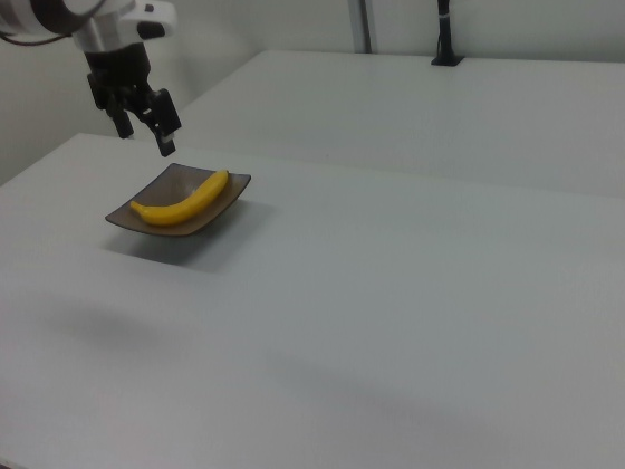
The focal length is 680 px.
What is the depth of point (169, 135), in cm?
93.9
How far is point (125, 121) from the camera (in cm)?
99.4
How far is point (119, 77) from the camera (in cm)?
87.6
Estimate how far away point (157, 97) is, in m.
0.888
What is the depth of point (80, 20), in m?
0.763
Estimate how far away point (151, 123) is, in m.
0.919
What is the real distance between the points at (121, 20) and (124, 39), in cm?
2.5
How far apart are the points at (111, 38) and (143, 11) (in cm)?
5.2
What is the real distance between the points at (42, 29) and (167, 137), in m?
0.240
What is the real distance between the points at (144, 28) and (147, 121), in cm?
13.0
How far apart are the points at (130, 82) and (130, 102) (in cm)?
3.5
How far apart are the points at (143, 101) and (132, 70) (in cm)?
4.4
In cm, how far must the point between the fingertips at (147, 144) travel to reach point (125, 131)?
4.5
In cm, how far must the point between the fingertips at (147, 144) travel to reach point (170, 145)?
5.8
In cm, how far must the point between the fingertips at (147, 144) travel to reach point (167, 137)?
6.1
